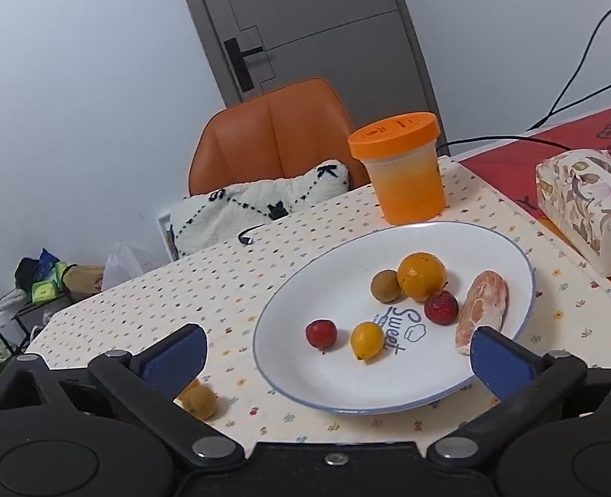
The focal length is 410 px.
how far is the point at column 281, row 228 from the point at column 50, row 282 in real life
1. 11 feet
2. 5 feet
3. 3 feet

2.

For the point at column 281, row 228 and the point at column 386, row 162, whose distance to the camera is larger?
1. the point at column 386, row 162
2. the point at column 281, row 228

2.

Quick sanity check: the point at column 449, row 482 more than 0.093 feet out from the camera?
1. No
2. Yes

2.

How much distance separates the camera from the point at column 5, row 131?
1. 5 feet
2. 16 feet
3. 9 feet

1.

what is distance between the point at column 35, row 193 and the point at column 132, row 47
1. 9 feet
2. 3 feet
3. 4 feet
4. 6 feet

2.

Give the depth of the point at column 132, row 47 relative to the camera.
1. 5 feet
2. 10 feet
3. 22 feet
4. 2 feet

1.

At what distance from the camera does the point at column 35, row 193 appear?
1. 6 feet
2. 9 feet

1.

